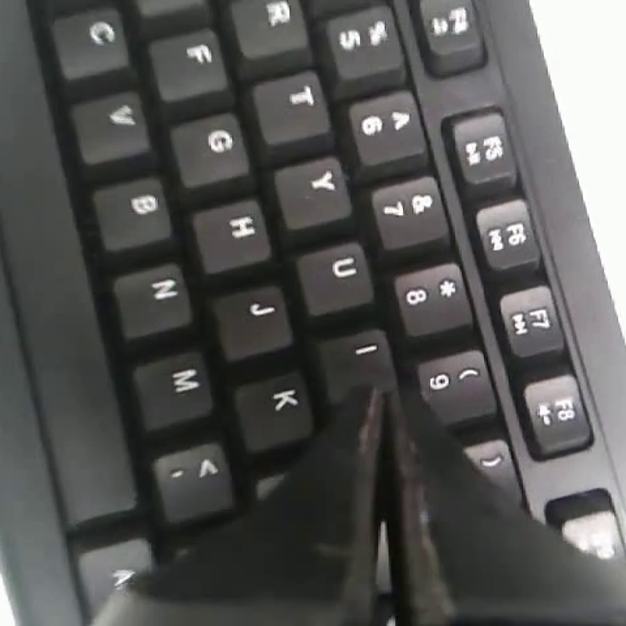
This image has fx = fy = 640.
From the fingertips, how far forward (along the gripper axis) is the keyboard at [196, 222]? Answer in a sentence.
Along the tool axis, the keyboard sits beyond the tool tip by 1.2 inches.
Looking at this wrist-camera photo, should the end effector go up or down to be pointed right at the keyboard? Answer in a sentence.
To point right at the keyboard, the image-frame shift for the gripper is up.
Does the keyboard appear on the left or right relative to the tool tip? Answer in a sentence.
To grasp the keyboard, the jaws have to slide left.
